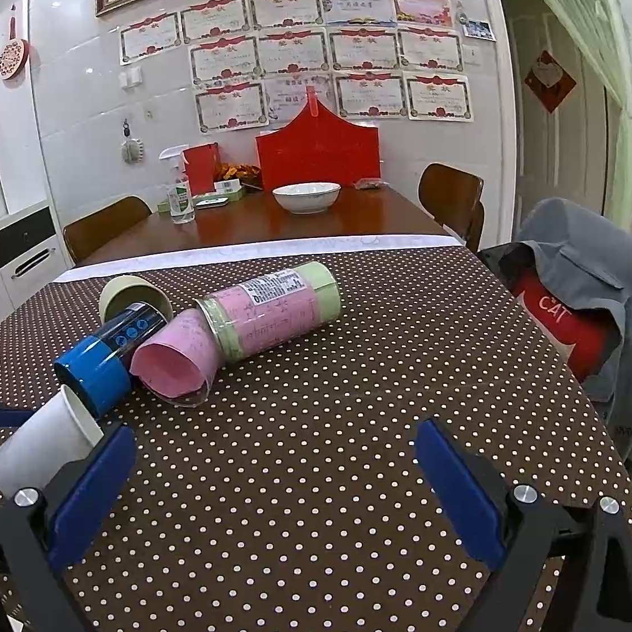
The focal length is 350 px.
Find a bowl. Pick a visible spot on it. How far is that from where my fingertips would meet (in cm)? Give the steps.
Where the fingertips would meet: at (279, 421), depth ≈ 12.9 cm
Bowl: at (303, 198), depth ≈ 76.6 cm
Forward = object depth − fingertip depth = 76.6 − 12.9 = 63.7 cm
Right of the fingertips ≈ 6.1 cm
Down from the fingertips ≈ -32.7 cm
Straight-line distance = √(forward² + right² + down²) = √(63.7² + 6.1² + (-32.7)²) = 71.9 cm
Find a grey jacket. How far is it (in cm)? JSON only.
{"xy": [567, 265], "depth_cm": 47.2}
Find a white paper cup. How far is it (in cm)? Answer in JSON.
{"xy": [62, 433], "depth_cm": 18.0}
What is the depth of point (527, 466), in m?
0.182
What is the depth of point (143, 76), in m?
1.093
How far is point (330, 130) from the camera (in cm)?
100.8
